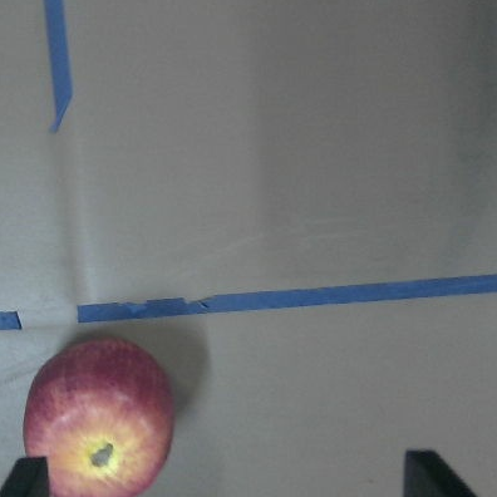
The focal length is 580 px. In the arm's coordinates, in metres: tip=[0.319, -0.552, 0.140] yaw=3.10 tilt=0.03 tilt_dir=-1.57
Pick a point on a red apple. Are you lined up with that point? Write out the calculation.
Red apple: at (99, 407)
Spot straight below the gripper: (202, 337)
Offset right in the picture ≈ -0.050 m
Offset up in the picture ≈ -0.021 m
Picture right, in the arm's axes = (cos(yaw), sin(yaw)) = (cos(3.10), sin(3.10)) = (-0.999, 0.042)
Picture up, in the arm's axes = (-sin(yaw), cos(yaw)) = (-0.042, -0.999)
Move = offset right × picture right + offset up × picture up = -0.050 × (-0.999, 0.042) + (-0.021) × (-0.042, -0.999) = (0.051, 0.019) m
Target = tip + move = (0.319, -0.552) + (0.051, 0.019) = (0.370, -0.533) m
Length of the move = √(0.051² + 0.019²) = 0.054 m
Lined up (within 0.02 m)? 0.054 ≥ 0.02, so no
